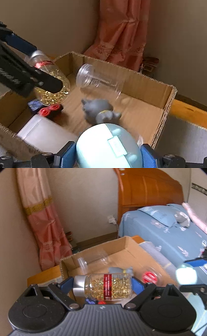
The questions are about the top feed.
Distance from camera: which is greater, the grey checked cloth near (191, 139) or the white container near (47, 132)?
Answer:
the grey checked cloth
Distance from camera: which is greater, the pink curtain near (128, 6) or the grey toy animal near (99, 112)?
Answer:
the pink curtain
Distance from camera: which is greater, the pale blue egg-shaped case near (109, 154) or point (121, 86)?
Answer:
point (121, 86)
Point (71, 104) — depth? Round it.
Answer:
about 37 cm
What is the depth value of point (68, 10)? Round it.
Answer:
about 72 cm
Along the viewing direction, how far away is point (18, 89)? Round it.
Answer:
about 16 cm
